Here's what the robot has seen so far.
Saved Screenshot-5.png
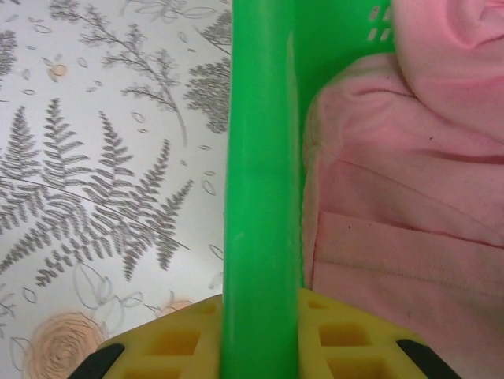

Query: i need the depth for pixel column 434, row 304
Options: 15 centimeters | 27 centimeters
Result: 15 centimeters
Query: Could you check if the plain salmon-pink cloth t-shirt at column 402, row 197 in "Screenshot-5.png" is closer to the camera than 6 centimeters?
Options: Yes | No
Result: No
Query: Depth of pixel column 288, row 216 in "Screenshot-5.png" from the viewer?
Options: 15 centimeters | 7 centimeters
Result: 7 centimeters
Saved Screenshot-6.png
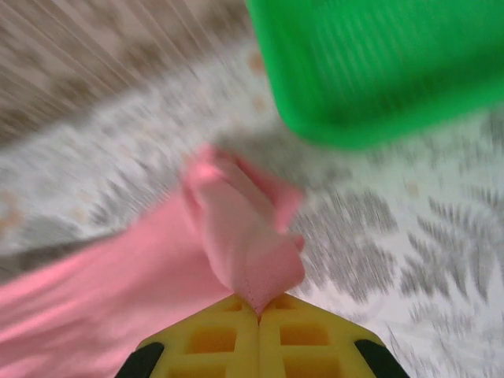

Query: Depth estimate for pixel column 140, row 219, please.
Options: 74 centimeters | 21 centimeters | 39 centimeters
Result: 39 centimeters
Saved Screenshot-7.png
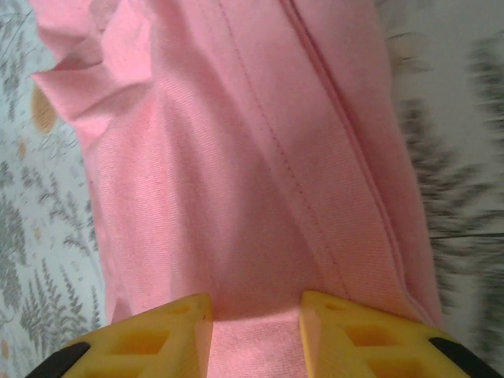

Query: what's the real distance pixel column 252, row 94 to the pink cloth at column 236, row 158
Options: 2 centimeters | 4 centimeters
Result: 2 centimeters
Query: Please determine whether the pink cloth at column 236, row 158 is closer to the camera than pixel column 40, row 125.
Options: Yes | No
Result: Yes
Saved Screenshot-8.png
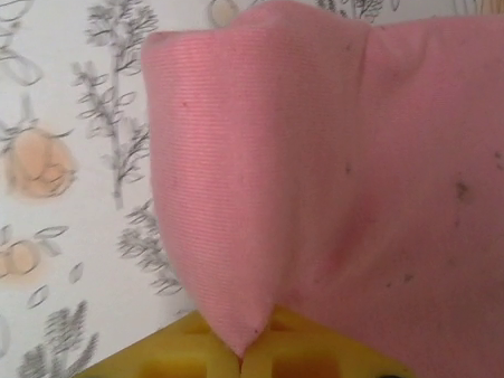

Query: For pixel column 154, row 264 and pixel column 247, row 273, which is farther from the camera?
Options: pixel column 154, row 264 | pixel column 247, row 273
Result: pixel column 154, row 264
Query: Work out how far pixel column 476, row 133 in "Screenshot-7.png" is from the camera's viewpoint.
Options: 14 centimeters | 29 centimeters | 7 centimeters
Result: 7 centimeters
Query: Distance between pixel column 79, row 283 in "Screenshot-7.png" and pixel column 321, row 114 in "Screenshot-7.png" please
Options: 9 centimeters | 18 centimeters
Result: 18 centimeters
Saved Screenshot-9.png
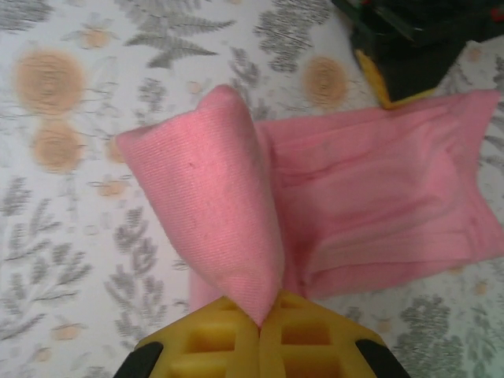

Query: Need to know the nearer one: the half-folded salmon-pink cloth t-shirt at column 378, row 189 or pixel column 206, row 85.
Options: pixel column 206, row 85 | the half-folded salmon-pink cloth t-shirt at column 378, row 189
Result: pixel column 206, row 85
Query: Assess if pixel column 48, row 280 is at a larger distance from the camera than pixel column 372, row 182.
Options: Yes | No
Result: No
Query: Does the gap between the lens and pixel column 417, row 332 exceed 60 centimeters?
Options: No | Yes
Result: No
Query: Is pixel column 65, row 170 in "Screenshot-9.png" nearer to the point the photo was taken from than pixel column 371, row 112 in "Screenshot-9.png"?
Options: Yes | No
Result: Yes
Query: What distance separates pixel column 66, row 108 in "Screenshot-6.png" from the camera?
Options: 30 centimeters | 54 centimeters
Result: 54 centimeters
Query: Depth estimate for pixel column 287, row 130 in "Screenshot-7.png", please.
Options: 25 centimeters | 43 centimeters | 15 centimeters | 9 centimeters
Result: 9 centimeters
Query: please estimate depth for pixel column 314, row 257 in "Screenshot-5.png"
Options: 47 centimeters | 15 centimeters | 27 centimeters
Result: 15 centimeters
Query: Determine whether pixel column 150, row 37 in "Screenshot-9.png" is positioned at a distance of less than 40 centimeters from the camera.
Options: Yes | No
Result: Yes
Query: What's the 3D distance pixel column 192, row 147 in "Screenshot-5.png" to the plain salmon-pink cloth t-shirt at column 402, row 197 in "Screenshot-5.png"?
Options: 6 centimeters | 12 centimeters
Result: 12 centimeters
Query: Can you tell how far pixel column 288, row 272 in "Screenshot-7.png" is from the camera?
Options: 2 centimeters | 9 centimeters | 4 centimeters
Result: 9 centimeters
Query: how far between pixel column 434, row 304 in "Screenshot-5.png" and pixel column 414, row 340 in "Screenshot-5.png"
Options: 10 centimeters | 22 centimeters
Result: 10 centimeters
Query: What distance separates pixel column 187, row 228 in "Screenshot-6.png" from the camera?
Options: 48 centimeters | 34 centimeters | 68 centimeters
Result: 34 centimeters
